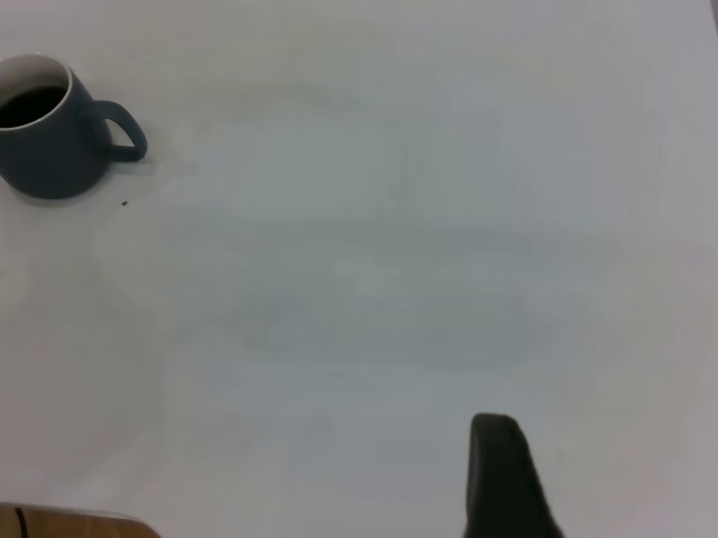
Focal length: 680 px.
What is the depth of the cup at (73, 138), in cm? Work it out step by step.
Real size ≈ 10.2 cm
Edge pixels: (73, 72), (73, 196)
Size in the image = 196 − 72 = 124 px
Depth = focal length × real size / size in the image = 680 × 10.2 / 124 = 55.9 cm
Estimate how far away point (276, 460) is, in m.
0.464
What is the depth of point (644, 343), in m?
0.510
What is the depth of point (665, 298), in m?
0.529
